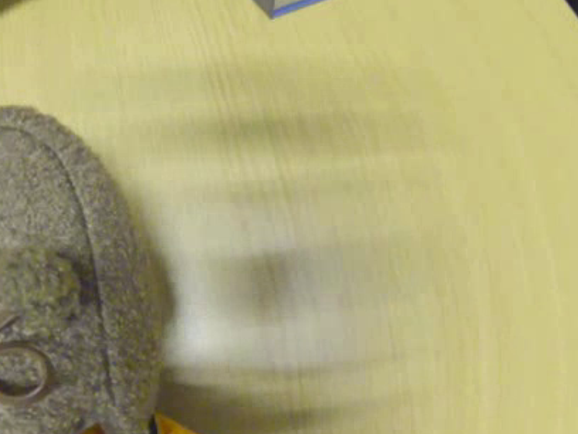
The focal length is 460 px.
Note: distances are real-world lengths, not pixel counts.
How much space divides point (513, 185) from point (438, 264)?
76mm

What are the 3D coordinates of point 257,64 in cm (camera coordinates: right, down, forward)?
(-1.3, -9.3, 23.3)

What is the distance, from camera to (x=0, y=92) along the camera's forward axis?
0.21 m

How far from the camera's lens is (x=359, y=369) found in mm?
210

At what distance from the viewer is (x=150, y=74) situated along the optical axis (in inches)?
8.80

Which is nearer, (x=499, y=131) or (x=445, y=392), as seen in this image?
(x=445, y=392)

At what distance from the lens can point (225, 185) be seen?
21.6 centimetres

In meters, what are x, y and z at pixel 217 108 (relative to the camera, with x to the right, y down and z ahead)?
(-0.034, -0.063, 0.224)

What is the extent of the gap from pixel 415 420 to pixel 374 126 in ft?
0.57

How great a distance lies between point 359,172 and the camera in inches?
9.01

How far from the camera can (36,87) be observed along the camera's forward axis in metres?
0.21

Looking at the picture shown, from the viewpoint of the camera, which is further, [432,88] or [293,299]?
[432,88]

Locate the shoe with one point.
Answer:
(26, 299)

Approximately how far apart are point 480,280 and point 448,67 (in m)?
0.14

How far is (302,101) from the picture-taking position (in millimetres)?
232

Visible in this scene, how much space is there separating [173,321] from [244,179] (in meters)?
0.08

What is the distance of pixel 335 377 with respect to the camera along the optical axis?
0.21m

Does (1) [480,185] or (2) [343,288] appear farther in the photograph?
(1) [480,185]
